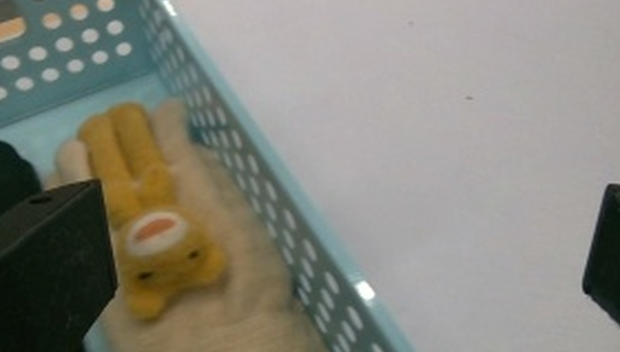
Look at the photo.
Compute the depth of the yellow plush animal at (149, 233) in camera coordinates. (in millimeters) roughly 183 millimeters
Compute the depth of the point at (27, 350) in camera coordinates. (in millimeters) roughly 67 millimeters
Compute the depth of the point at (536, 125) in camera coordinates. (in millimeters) roughly 309 millimeters
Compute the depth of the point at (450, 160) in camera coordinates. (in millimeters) roughly 290 millimeters
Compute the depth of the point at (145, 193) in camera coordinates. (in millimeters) roughly 213 millimeters
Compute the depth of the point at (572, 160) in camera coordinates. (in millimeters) roughly 293 millimeters
